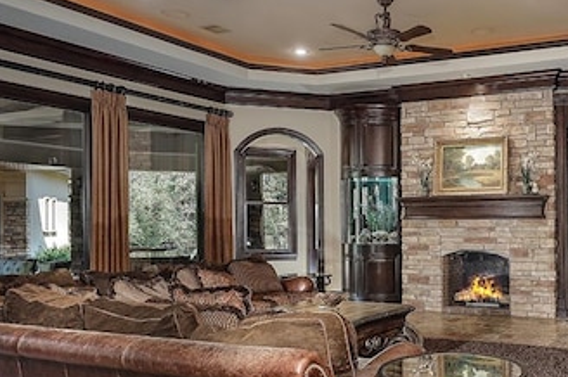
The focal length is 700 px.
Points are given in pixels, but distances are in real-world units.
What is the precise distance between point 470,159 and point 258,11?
3.60 metres

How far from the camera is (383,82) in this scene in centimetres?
902

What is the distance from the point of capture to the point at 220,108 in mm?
9255

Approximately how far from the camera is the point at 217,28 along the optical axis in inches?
290

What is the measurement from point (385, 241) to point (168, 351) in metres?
7.07

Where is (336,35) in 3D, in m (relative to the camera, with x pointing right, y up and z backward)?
(0.57, 1.67, -7.70)

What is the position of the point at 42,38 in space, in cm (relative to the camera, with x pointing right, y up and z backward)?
(-230, 142, -662)

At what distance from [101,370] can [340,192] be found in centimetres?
708

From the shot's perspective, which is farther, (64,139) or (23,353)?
(64,139)

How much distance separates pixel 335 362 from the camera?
2.83 m

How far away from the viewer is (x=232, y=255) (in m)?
9.21

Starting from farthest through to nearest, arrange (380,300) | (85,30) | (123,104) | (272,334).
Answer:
1. (380,300)
2. (123,104)
3. (85,30)
4. (272,334)

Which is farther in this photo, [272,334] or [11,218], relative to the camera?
[11,218]

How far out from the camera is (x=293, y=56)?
8634mm

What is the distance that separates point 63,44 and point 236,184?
3.25m

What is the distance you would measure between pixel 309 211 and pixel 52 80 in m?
4.15

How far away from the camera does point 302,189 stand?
975cm

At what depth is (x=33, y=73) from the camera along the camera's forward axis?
6.64 meters

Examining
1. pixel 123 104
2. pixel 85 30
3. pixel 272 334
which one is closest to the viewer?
pixel 272 334

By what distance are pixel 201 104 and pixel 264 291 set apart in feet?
10.2

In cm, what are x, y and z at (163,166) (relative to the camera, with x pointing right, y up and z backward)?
(-148, 26, -850)

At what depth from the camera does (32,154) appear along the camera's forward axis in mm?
7182
